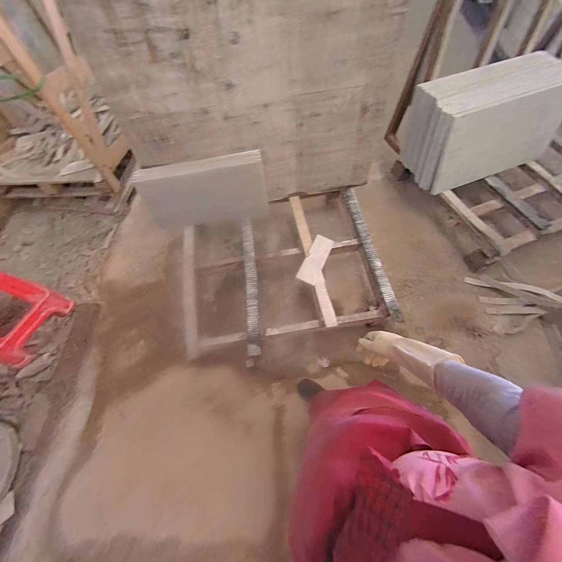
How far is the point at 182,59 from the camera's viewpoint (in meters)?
0.93

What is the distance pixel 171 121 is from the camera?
3.529 ft

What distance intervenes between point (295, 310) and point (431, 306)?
71.5cm

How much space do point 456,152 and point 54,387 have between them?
7.490ft

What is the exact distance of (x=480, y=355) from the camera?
4.057ft

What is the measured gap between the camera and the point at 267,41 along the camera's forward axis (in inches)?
36.95

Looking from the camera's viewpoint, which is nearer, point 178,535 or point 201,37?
point 201,37

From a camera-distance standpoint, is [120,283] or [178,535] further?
[120,283]

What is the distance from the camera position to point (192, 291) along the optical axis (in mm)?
1231

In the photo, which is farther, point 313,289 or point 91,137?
point 91,137

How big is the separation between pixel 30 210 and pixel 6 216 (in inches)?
4.72

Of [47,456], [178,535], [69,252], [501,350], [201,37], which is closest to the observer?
[201,37]

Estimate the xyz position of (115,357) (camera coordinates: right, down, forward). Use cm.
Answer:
(-84.0, 38.9, 128.4)

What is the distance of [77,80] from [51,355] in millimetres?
1383

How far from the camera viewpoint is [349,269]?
4.786 feet

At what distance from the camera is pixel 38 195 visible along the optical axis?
5.027 ft

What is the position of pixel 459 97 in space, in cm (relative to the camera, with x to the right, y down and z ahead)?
(85.5, -88.1, 121.4)

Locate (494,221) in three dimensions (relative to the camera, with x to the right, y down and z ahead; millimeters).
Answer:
(1303, -364, 1544)

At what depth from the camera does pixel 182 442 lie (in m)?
1.15

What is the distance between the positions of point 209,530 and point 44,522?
65.9 cm

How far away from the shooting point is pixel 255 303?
1.21 meters

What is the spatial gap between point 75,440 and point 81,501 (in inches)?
9.52

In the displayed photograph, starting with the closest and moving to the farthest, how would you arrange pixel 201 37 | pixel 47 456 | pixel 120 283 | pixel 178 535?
pixel 201 37 → pixel 178 535 → pixel 47 456 → pixel 120 283
